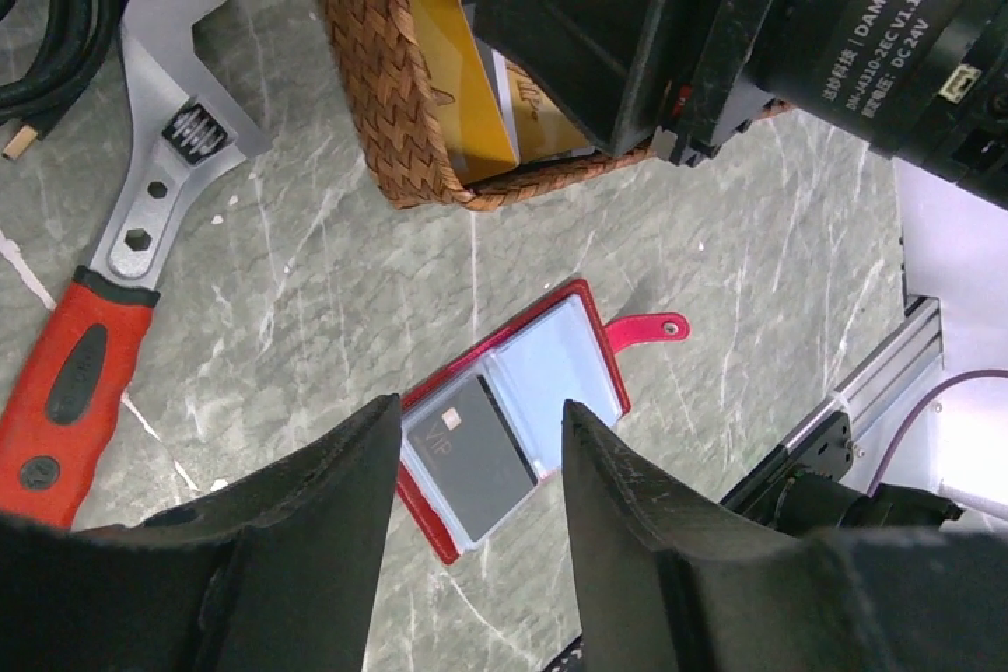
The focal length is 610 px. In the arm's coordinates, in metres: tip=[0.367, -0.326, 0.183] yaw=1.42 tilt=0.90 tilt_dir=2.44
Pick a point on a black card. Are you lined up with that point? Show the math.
Black card: at (464, 441)
Spot straight below the gripper: (300, 328)
Error right in the image: about 0.084 m
Error up in the image: about -0.067 m
Image right, in the arm's axes = (cos(yaw), sin(yaw)) = (cos(1.42), sin(1.42)) = (0.150, 0.989)
Image up, in the arm's axes = (-sin(yaw), cos(yaw)) = (-0.989, 0.150)
Move = error right * image right + error up * image up = 0.084 * (0.150, 0.989) + (-0.067) * (-0.989, 0.150) = (0.079, 0.073) m
Target = tip + move = (0.367, -0.326) + (0.079, 0.073) = (0.446, -0.253) m
Length of the move = sqrt(0.079^2 + 0.073^2) = 0.108 m
Lined up (within 0.02 m)? 0.108 >= 0.02, so no
